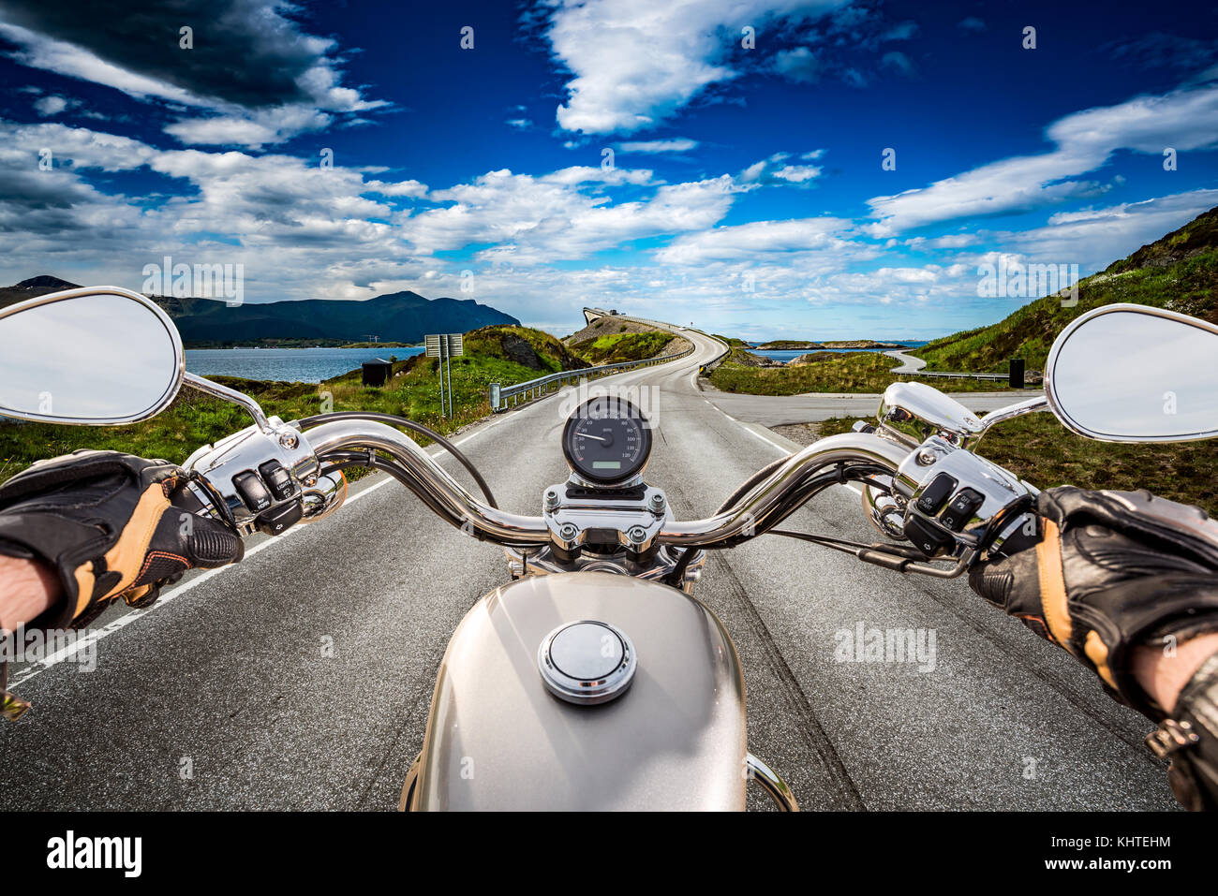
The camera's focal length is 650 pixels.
Does the chrome speedometer housing at 607,441 measure less than 4 cm from side to side?
A) Yes
B) No
-> B
need width of the chrome fuel cap at 586,661
A) 6.4 cm
B) 12.5 cm
-> A
Tell me how far into the scene the motorcycle handlebar at 534,531 sits, measured from the camera.
A) 34.5 cm
B) 63.3 cm
C) 18.8 cm
-> B
